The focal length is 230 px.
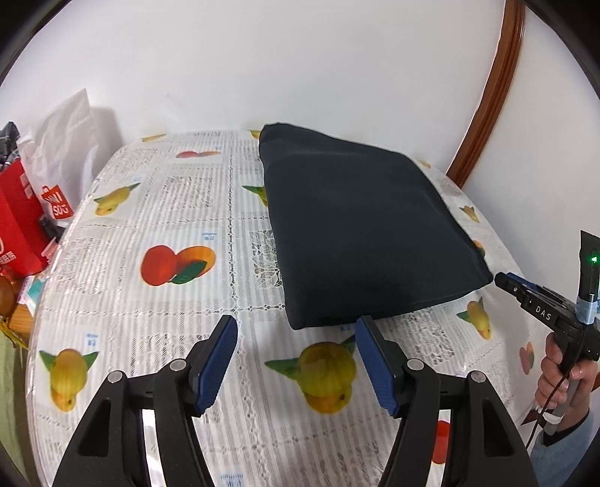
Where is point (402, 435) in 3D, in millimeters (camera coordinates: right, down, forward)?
(27, 46, 42)

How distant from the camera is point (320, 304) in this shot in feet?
0.568

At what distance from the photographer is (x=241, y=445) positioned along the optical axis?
125 mm

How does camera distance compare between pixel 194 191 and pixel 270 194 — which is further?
pixel 194 191

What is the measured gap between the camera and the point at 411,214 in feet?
0.805

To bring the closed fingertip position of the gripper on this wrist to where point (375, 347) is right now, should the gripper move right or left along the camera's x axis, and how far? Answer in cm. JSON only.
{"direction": "right", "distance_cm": 3.2}

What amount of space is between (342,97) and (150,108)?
0.433 m

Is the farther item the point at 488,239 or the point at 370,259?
the point at 488,239

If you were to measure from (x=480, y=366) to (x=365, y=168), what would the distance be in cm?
30.9

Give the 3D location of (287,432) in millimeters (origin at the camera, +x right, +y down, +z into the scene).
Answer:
(-7, 129, 138)

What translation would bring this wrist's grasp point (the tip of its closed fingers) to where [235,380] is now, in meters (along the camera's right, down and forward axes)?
(-0.048, 0.059, 0.028)

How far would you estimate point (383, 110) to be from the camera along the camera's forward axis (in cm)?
46.8

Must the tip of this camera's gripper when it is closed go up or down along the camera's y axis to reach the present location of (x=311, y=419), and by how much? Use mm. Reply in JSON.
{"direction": "down", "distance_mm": 88}

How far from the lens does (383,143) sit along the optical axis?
0.548m

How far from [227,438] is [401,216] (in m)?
0.271

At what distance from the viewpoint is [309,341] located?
19.2cm

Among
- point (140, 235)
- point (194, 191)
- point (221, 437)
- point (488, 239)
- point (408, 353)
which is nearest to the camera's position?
point (221, 437)

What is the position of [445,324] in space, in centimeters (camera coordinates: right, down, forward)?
(17.8, 7.8, 22.9)

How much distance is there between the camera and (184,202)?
27.3 centimetres

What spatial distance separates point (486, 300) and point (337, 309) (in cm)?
28.5

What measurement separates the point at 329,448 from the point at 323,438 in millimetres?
10

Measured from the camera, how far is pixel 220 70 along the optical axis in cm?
33.1

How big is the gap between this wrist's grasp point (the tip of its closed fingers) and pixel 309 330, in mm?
75

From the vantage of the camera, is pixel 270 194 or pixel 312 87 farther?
pixel 312 87

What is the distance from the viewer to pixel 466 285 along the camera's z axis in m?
0.215

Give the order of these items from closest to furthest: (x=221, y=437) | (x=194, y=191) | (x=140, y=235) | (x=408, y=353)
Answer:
(x=221, y=437) < (x=408, y=353) < (x=140, y=235) < (x=194, y=191)

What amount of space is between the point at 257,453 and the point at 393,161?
1.320ft
